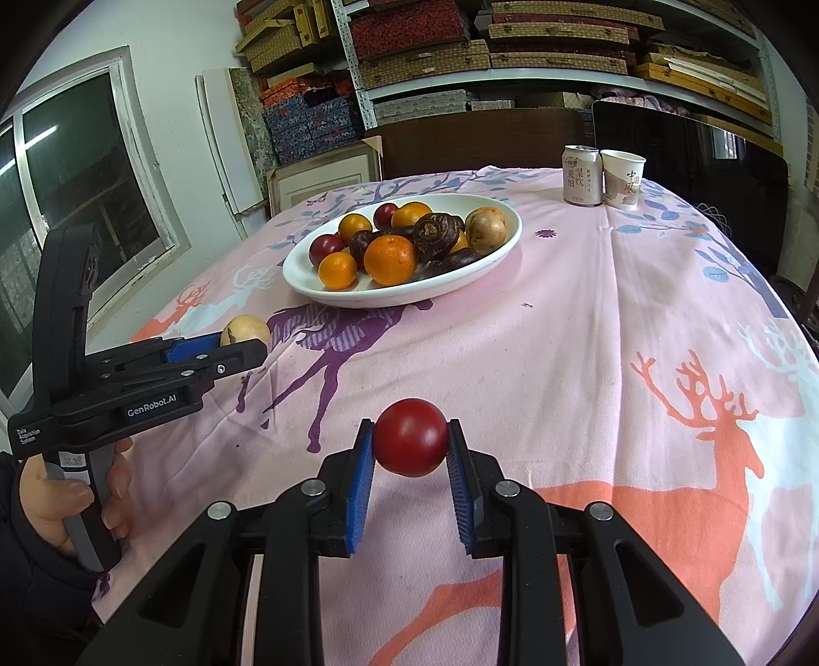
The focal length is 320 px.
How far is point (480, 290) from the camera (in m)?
0.262
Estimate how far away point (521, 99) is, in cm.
92.5
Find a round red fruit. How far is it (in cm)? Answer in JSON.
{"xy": [410, 433], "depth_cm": 10.6}
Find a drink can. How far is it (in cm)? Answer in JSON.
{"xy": [581, 160], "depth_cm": 34.3}
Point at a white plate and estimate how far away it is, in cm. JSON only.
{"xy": [461, 202], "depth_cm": 37.2}
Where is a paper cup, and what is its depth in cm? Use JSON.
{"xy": [621, 167], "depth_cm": 31.5}
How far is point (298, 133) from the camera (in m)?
1.263
